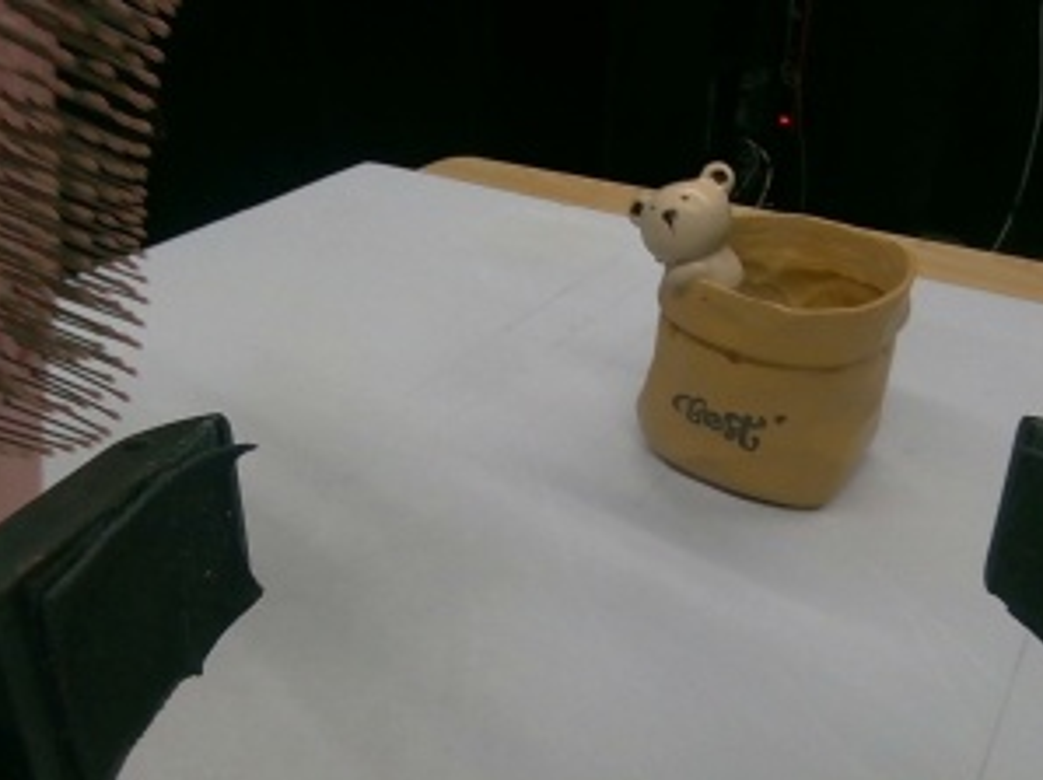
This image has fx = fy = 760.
What does the pot measure across (cm)?
7.6 centimetres
From this vantage point, how far off is the pot (cm)?
22.5 centimetres
